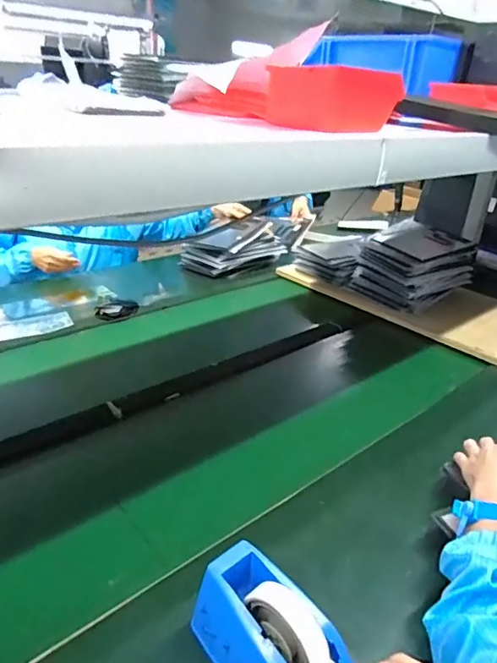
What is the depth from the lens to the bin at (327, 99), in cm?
59.6
